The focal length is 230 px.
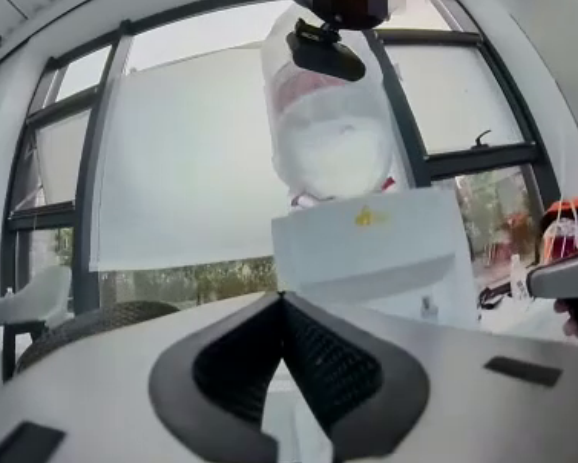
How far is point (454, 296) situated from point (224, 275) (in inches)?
35.21

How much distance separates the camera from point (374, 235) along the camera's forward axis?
12.82 inches

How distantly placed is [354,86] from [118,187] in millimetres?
1268

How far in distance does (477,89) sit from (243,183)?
1.461 meters

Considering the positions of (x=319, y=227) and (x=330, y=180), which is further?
(x=330, y=180)

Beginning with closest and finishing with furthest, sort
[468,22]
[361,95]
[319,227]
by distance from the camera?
[319,227] < [361,95] < [468,22]

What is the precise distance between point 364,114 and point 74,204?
4.775 feet

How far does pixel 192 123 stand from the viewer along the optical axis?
1073mm

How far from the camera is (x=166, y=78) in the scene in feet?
3.622

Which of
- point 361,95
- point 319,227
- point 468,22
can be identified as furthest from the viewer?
point 468,22

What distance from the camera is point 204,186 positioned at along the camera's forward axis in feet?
3.444

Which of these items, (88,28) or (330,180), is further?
(88,28)

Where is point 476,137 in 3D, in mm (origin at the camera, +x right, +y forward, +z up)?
(1003, 978, 447)

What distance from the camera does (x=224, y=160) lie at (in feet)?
3.453

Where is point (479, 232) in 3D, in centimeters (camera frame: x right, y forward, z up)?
(101.9, 107.9, -4.8)

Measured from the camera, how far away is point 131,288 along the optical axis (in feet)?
3.491

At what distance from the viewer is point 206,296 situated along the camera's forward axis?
1.042 metres

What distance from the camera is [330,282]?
1.075 ft

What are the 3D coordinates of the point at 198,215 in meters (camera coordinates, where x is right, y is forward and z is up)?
(-0.424, 1.044, 0.066)

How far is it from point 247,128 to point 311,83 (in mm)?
752

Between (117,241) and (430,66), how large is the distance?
1.988 meters

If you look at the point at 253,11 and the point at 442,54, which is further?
the point at 253,11

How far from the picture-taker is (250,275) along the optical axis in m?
1.037
